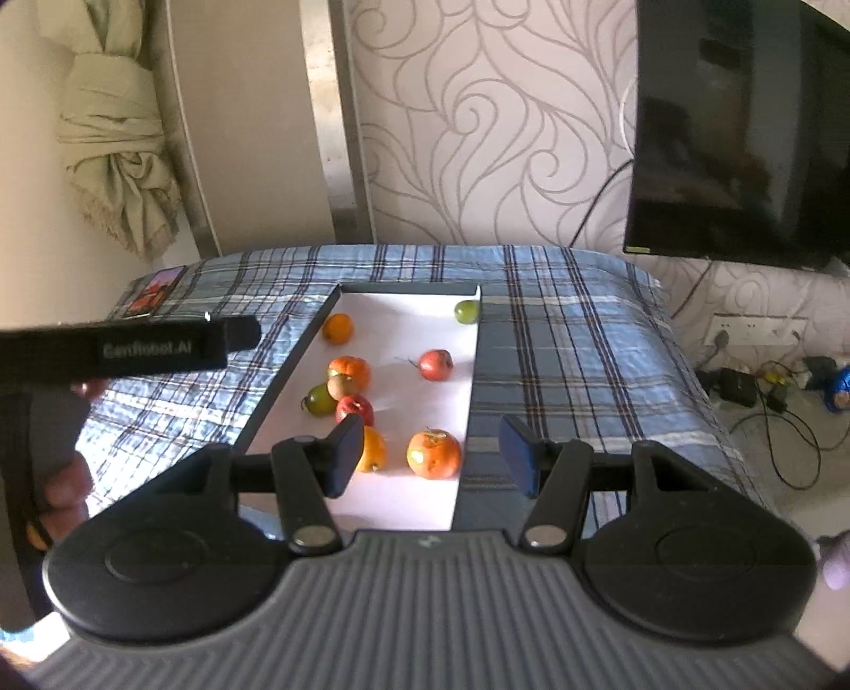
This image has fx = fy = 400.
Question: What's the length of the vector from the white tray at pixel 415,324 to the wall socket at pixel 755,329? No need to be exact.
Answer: 0.84 m

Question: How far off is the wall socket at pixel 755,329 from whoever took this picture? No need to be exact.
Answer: 0.71 m

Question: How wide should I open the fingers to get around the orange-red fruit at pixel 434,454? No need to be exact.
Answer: 0.04 m

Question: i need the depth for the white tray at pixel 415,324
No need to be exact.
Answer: 0.44 m

